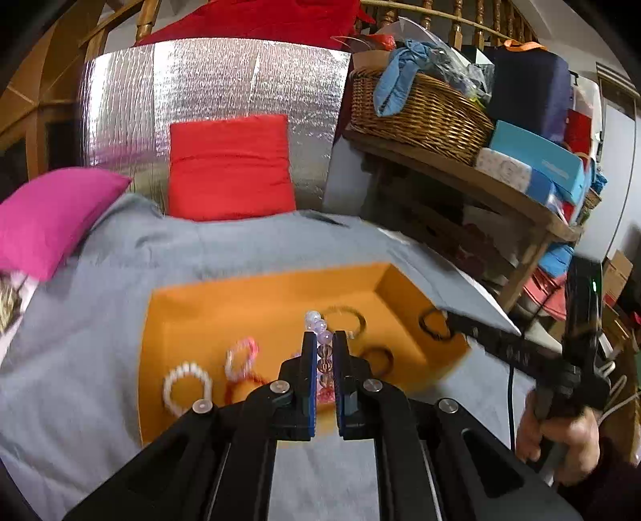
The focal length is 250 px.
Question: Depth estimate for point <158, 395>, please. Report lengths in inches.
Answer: It's 7.6 inches away.

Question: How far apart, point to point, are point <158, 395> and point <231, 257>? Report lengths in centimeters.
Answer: Estimated: 30.6 centimeters.

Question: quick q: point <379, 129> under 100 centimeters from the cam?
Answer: yes

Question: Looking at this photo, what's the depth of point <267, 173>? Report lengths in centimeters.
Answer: Point <267, 173> sits about 70.7 centimeters away.

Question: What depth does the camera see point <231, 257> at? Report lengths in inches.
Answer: The depth is 17.9 inches.

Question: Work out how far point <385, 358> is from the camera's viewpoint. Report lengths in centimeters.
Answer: 30.3 centimeters.

